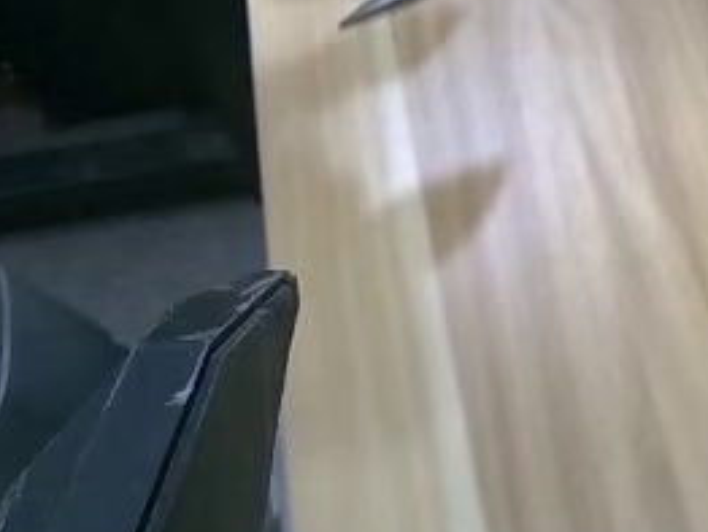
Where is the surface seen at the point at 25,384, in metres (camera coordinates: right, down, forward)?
(-0.120, 0.044, 0.421)

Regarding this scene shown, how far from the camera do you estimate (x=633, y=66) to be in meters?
0.393

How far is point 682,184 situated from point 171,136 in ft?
2.618

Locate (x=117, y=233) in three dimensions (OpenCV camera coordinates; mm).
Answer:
(-237, -32, 1145)

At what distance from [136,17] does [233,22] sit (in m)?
0.213

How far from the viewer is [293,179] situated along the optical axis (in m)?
0.379

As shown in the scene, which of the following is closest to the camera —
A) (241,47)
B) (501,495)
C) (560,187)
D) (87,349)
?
(501,495)

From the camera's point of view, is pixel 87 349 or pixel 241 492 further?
pixel 87 349

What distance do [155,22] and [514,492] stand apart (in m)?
0.890

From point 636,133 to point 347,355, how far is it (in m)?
0.132

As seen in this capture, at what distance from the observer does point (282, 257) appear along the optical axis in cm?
36.1

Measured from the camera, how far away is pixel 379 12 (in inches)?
16.59

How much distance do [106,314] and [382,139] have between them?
754 mm

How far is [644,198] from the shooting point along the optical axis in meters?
0.358

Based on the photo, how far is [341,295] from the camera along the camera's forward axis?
0.351 metres

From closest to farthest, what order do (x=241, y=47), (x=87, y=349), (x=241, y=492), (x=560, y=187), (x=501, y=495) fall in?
(x=241, y=492) → (x=501, y=495) → (x=560, y=187) → (x=87, y=349) → (x=241, y=47)

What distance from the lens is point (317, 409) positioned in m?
0.331

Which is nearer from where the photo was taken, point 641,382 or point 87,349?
point 641,382

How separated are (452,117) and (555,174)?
0.147 feet

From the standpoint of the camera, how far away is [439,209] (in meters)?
0.365

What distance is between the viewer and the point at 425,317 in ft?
1.123

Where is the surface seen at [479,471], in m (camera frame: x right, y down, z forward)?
(0.037, 0.060, 0.312)

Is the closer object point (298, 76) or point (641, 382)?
point (641, 382)
